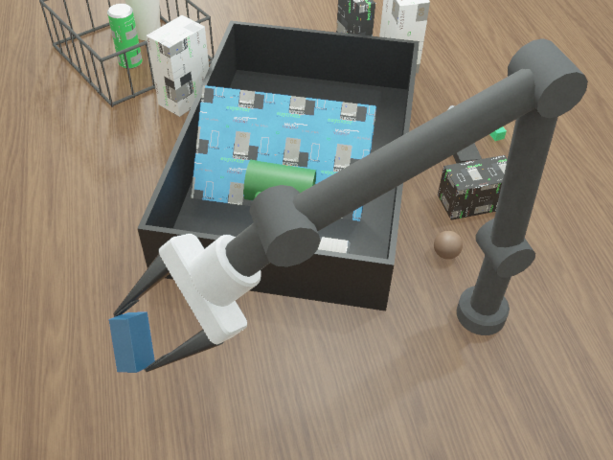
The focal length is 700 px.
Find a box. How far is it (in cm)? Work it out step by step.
Pixel: (178, 63)
Endpoints: (152, 71), (208, 61)
Apparent span = sqrt((208 - 152)^2 + (71 - 61)^2) = 57 px
True span ≈ 11.4 cm
Depth = focal length * true span / apparent span = 700 * 11.4 / 57 = 140.0 cm
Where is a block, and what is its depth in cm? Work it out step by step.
Pixel: (131, 342)
Endpoints: (127, 312), (136, 372)
Apparent span = sqrt((136 - 127)^2 + (372 - 312)^2) = 61 px
True span ≈ 7.4 cm
Depth = focal length * true span / apparent span = 700 * 7.4 / 61 = 84.9 cm
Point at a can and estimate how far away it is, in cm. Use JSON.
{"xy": [124, 34], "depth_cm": 148.8}
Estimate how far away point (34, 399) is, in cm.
101.9
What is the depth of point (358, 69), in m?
1.502
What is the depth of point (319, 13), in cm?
172.1
